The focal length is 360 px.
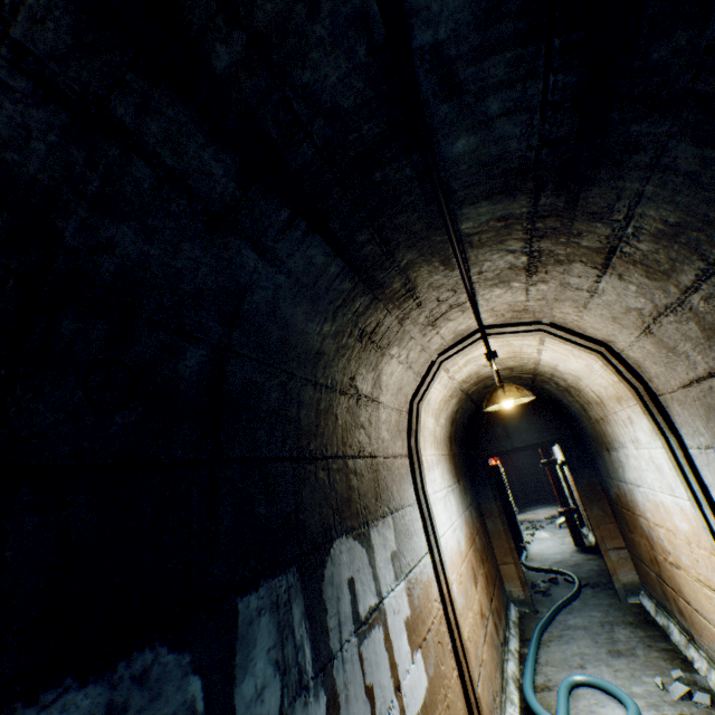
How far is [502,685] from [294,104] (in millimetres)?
4582

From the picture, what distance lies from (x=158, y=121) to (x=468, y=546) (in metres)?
4.32

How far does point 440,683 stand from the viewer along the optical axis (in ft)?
6.59

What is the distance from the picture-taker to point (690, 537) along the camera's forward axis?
254 centimetres

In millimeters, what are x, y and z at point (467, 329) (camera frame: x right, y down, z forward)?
(843, -218, 2740)

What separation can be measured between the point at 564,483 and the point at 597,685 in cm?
609

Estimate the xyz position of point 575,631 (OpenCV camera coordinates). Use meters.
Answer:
(2.62, 3.29, 4.29)

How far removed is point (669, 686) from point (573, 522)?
525 centimetres

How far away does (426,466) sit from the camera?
127 inches

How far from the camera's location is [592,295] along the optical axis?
1985 mm

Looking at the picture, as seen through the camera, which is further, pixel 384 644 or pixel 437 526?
pixel 437 526

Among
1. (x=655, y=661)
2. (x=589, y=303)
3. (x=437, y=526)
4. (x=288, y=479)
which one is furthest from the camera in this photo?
(x=655, y=661)

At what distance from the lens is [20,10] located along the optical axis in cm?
54

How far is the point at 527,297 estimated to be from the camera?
89.9 inches

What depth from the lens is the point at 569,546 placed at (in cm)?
780

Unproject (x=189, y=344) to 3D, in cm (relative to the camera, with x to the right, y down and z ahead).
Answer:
(-45, -3, 96)

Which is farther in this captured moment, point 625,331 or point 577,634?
point 577,634

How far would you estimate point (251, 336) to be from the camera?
1.17 meters

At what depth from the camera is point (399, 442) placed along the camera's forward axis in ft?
8.61

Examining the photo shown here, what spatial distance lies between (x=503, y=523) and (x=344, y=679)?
4.99m

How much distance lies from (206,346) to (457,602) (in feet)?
9.57

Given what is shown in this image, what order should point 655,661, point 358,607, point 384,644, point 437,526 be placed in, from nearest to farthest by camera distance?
point 358,607 → point 384,644 → point 437,526 → point 655,661

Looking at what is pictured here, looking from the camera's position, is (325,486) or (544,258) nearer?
(325,486)
